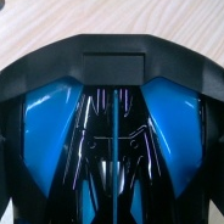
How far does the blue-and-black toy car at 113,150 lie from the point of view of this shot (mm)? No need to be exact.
74
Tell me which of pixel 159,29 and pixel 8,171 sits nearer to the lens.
pixel 8,171
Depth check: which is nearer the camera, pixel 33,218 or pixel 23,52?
pixel 33,218
